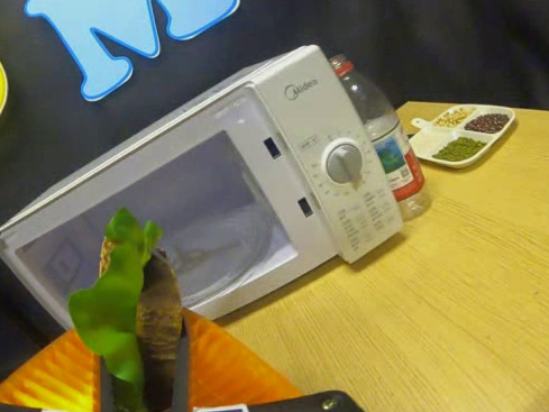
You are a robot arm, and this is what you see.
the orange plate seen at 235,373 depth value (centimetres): 9.8
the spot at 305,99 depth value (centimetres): 31.4
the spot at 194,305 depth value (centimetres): 39.3
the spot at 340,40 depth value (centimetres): 65.0
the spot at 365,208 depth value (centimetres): 36.6
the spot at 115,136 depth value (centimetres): 61.7
